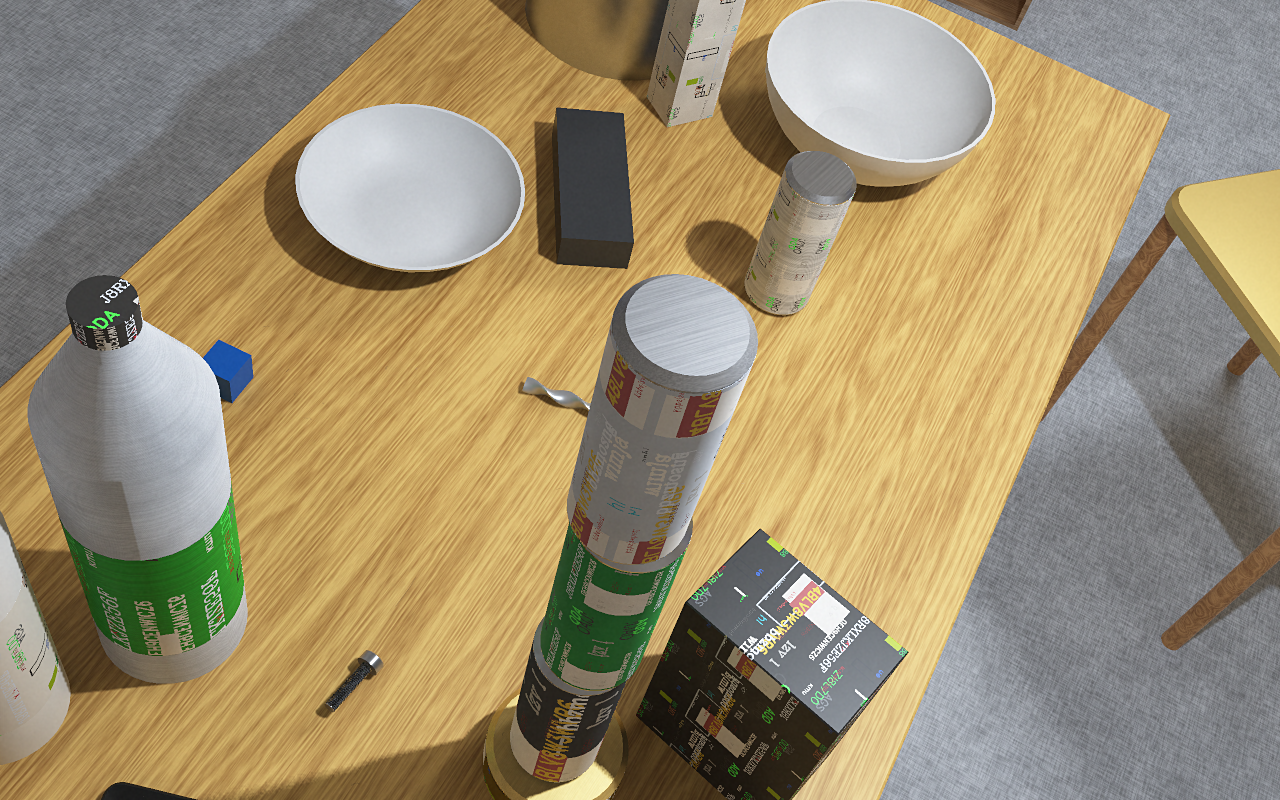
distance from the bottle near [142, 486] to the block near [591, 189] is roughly 0.516 m
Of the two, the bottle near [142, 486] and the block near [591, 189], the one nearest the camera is the bottle.
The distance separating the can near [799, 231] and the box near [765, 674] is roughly 0.385 m.
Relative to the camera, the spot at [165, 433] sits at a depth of 0.642 m.
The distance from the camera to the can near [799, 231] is 0.998 m.
